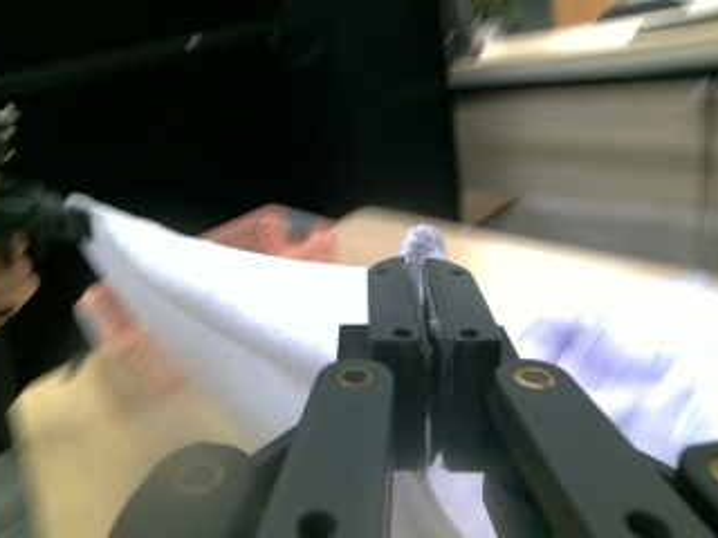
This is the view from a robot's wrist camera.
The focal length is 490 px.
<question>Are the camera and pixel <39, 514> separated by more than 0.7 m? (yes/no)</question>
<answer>No</answer>
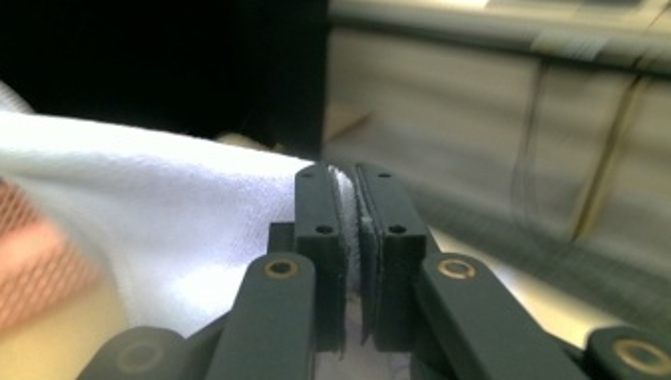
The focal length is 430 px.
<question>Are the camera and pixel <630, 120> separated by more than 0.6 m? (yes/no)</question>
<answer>Yes</answer>
